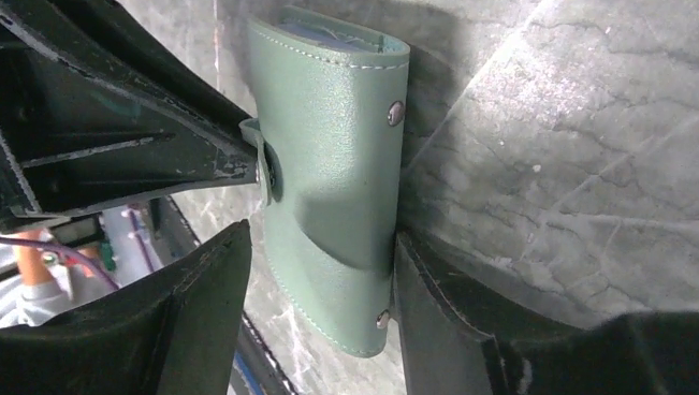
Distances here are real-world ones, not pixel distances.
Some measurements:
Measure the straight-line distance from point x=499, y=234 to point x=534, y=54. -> About 0.047 m.
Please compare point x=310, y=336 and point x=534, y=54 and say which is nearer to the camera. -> Point x=534, y=54.
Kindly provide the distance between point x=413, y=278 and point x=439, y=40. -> About 0.060 m.
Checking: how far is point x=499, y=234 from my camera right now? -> About 0.122 m.
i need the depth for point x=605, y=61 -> About 0.088 m.
